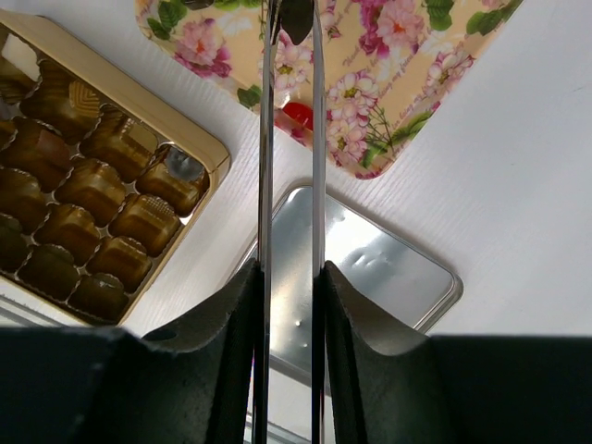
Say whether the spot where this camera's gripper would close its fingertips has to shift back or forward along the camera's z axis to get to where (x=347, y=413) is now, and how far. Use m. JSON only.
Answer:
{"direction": "back", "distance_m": 0.078}

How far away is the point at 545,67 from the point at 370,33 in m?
0.129

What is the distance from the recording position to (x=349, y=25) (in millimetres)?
249

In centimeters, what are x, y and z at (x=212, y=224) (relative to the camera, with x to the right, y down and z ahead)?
(-7.5, 0.2, 31.8)

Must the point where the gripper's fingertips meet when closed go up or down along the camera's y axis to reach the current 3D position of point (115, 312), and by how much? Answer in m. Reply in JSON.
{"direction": "down", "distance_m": 0.060}

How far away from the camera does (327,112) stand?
274mm

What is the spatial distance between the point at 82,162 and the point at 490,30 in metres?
0.296

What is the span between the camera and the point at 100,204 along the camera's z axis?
27.8 centimetres

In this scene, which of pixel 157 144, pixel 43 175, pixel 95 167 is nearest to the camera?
pixel 157 144

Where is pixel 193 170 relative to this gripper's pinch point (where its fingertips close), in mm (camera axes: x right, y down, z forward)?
(-76, -57, 125)

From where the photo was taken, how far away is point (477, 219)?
1.005ft

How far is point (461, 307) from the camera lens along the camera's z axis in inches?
13.48

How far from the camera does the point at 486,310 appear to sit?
1.125 feet

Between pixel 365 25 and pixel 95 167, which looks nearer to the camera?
pixel 365 25

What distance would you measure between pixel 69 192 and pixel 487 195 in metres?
0.326

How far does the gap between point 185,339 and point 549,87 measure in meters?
0.307

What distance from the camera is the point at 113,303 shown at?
30.8 cm

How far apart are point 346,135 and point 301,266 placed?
12.3 cm

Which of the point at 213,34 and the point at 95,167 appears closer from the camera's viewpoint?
the point at 213,34

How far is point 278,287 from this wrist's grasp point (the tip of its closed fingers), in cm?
19.6

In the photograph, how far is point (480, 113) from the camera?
27.2 cm

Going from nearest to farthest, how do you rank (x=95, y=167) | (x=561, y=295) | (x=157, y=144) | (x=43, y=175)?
(x=157, y=144)
(x=43, y=175)
(x=95, y=167)
(x=561, y=295)

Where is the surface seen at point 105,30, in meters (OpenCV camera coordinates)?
(-0.138, -0.138, 0.258)

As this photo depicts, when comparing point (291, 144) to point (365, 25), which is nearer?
point (365, 25)

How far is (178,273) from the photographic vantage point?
33.9 centimetres

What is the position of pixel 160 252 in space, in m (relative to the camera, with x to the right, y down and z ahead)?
(-0.104, 0.023, 0.275)

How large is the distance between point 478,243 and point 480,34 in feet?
0.546
